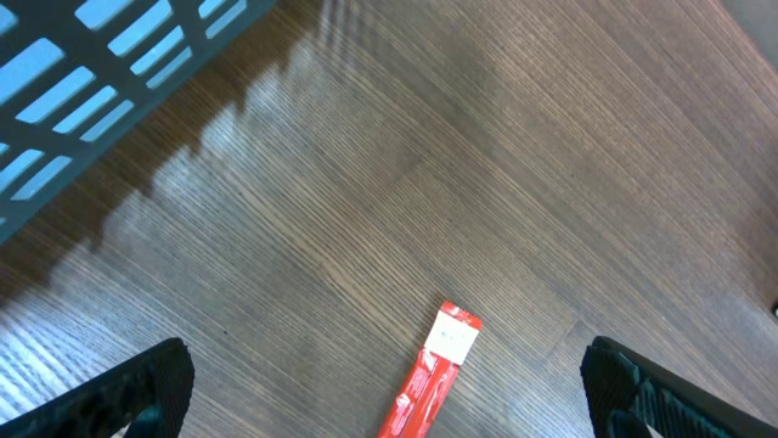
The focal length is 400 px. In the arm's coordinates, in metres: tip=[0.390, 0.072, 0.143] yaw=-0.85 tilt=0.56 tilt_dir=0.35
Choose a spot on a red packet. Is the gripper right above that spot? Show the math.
Red packet: at (455, 330)
Spot straight below the gripper: (333, 288)
Offset right in the picture ≈ 0.078 m
Offset up in the picture ≈ -0.028 m
Picture right, in the arm's axes = (cos(yaw), sin(yaw)) = (cos(-0.85), sin(-0.85)) = (0.660, -0.751)
Picture up, in the arm's axes = (-sin(yaw), cos(yaw)) = (0.751, 0.660)
Move = offset right × picture right + offset up × picture up = 0.078 × (0.660, -0.751) + (-0.028) × (0.751, 0.660) = (0.030, -0.077) m
New position = tip + move = (0.390, 0.072) + (0.030, -0.077) = (0.420, -0.005) m
Length of the move = √(0.030² + (-0.077)²) = 0.083 m
Lined up (within 0.02 m)? 0.083 ≥ 0.02, so no
